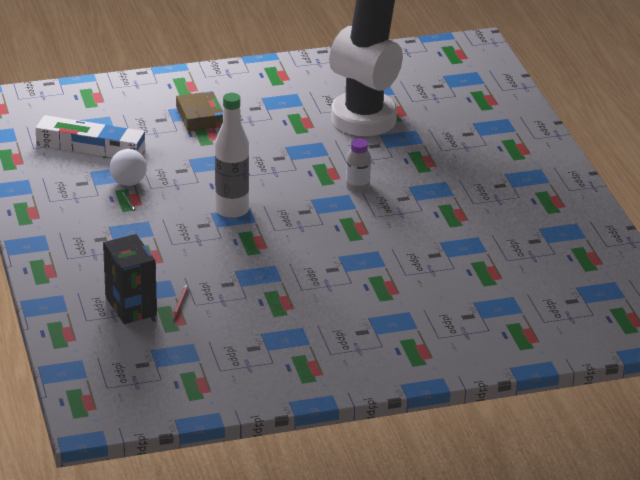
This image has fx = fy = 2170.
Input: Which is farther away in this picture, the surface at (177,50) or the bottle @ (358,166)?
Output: The surface at (177,50)
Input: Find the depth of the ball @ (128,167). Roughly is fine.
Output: Roughly 3.9 metres
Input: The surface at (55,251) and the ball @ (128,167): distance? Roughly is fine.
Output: Roughly 0.2 metres
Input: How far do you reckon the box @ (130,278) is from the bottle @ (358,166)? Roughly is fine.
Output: Roughly 0.6 metres
